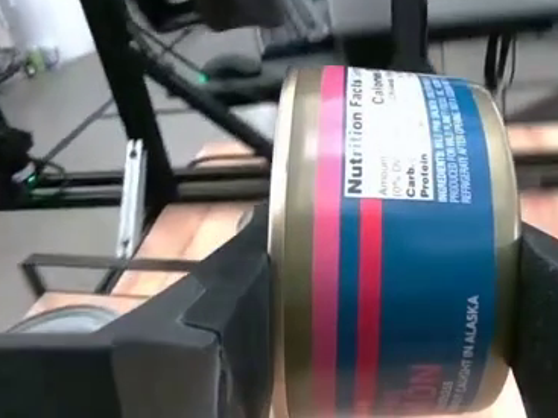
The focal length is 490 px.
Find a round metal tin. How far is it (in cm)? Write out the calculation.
Location: (393, 236)
Endpoints: (268, 241), (517, 241)
Span in the image = 517 - 268 = 249 px
Real span ≈ 4.4 cm
Depth = focal length · real span / span in the image = 490 · 4.4 / 249 = 8.7 cm
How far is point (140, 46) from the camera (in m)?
0.599
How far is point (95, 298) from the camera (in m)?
0.352
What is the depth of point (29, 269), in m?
0.349
